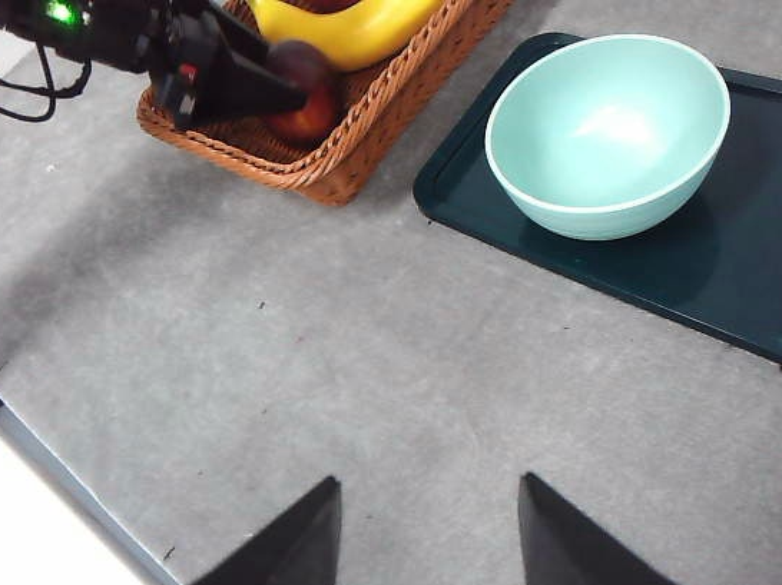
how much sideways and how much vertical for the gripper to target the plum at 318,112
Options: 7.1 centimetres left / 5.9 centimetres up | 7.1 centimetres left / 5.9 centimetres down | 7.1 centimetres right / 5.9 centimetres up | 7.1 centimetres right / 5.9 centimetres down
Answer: 7.1 centimetres left / 5.9 centimetres up
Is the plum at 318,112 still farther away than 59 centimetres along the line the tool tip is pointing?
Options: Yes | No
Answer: No
